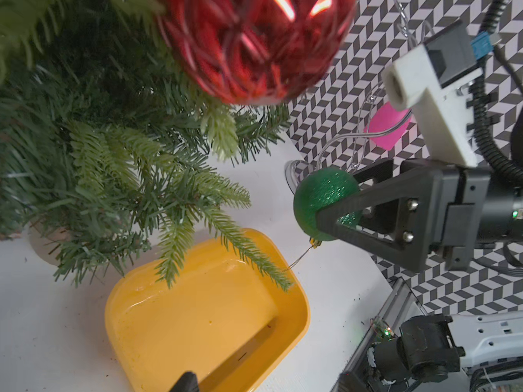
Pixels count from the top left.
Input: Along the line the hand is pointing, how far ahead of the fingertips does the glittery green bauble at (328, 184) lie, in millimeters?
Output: 128 millimeters forward.
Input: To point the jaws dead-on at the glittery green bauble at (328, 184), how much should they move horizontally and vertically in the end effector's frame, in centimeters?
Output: It's 6.0 centimeters to the right and 2.7 centimeters up in the gripper's frame.
